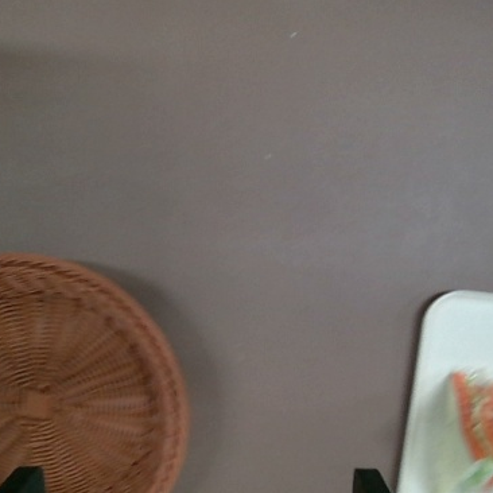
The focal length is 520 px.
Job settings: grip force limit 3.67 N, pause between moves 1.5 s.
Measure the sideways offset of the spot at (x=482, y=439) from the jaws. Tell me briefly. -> Looks like 22.2 centimeters right.
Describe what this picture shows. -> A round wicker basket and a white tray holding a blurry orange and clear wrapped item sit on a plain grey-brown surface, with dark gripper tips at the bottom edge.
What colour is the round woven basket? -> Reddish brown
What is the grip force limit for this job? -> 3.67 N
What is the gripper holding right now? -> Nothing
